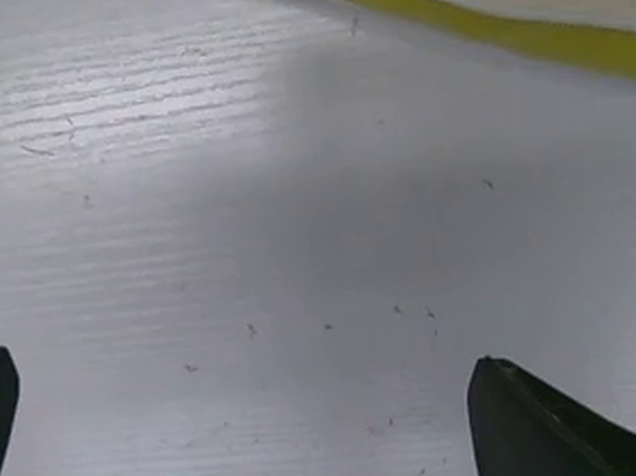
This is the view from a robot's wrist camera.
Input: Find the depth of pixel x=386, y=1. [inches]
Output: The depth is 8.7 inches.
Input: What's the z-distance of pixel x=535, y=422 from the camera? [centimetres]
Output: The camera is 11.2 centimetres from pixel x=535, y=422.
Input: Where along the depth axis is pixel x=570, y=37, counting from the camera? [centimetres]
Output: About 21.6 centimetres from the camera.
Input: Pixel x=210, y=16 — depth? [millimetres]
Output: Depth: 283 millimetres.
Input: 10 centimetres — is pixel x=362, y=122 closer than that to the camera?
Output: nope
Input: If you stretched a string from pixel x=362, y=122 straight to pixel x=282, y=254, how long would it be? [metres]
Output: I'd say 0.053 metres.
